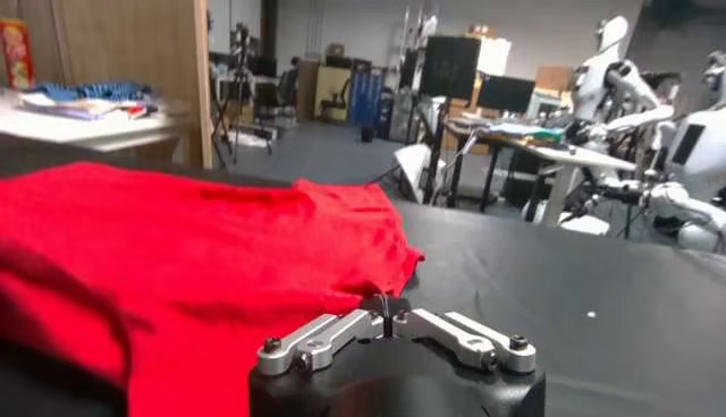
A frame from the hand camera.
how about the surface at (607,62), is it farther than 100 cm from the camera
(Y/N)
Y

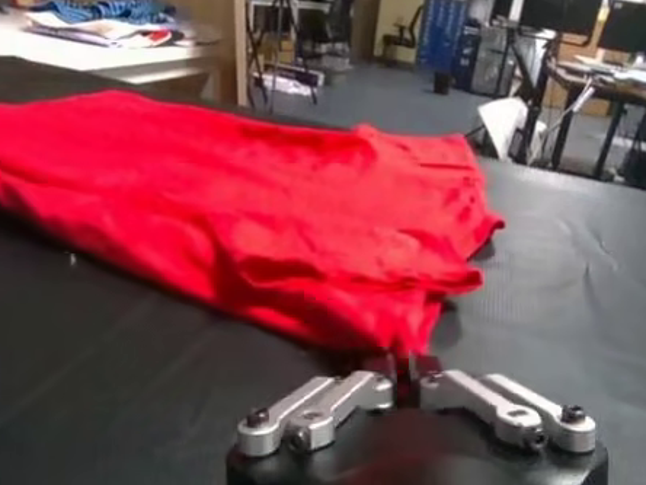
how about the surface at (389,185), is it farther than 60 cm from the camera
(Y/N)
N

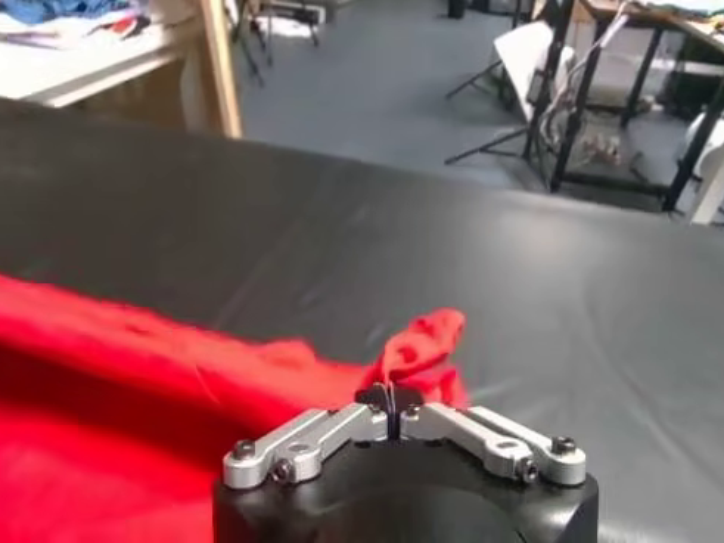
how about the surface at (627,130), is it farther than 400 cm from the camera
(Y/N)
N

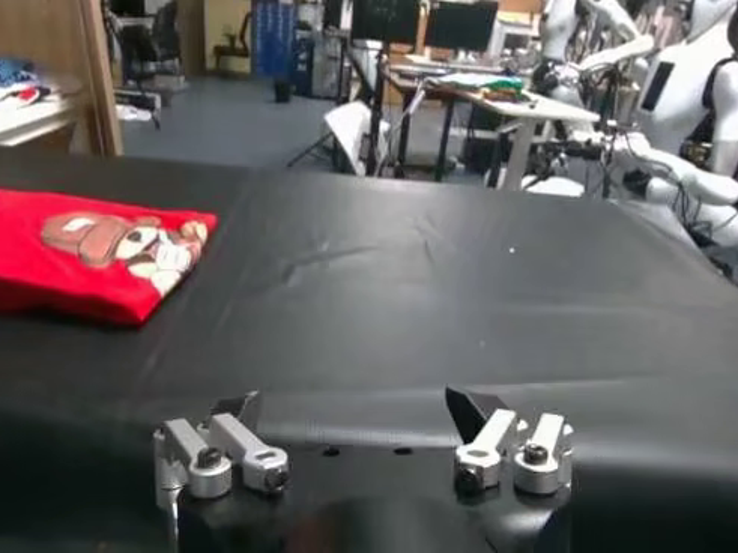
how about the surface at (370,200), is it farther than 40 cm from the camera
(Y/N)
Y

